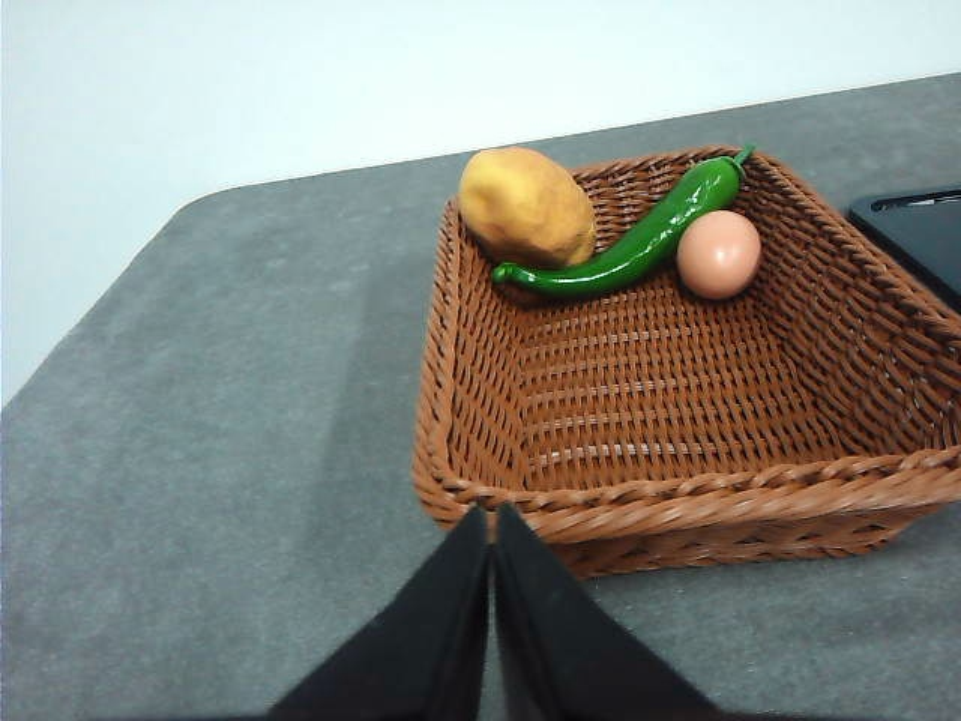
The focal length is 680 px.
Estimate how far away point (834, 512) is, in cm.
19.1
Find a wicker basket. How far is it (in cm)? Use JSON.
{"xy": [841, 484], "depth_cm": 19.2}
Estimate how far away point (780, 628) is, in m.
0.22
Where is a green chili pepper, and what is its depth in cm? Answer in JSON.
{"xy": [638, 245], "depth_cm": 38.7}
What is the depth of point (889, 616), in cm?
22.2
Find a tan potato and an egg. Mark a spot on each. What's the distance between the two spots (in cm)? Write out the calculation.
Tan potato: pixel (526, 208), depth ≈ 35.5 cm
Egg: pixel (719, 253), depth ≈ 35.1 cm
Gap across the image ≈ 10.2 cm
Depth gap = 35.5 - 35.1 = 0.4 cm
Total distance = √(gap across the image² + depth gap²) = √(10.2² + 0.4²) = 10.2 cm
